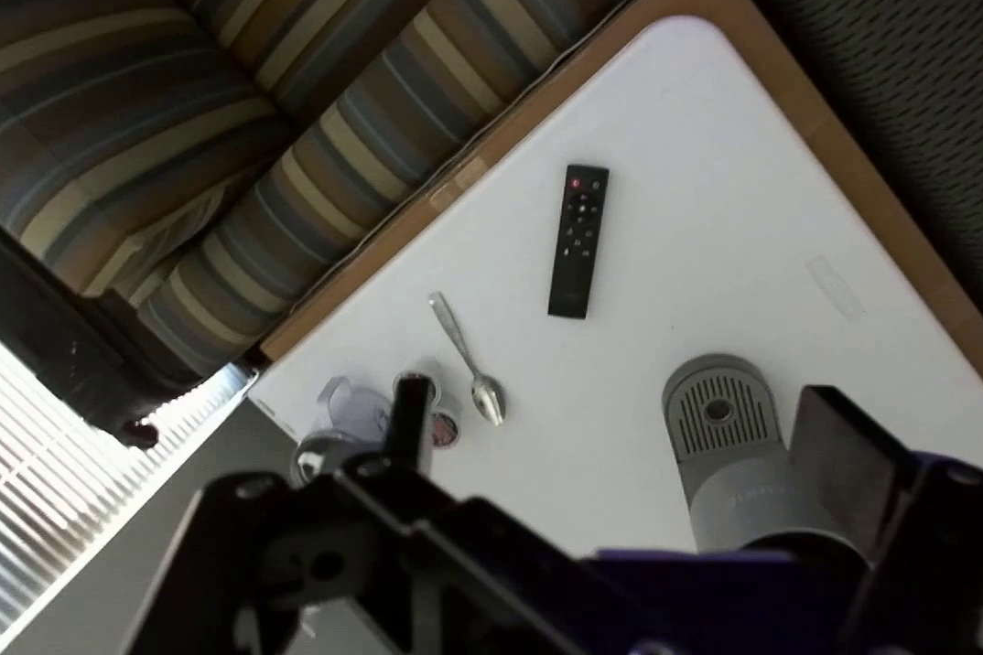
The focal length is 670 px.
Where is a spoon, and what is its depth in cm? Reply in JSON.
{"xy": [488, 392], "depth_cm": 74.1}
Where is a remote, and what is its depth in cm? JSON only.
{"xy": [586, 182], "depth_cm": 63.1}
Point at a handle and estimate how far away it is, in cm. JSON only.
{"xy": [439, 304], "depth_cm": 71.4}
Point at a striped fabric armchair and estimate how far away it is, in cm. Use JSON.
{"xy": [183, 139], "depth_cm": 70.5}
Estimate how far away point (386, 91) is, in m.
0.68
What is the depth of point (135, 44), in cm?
72.3
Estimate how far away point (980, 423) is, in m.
0.70
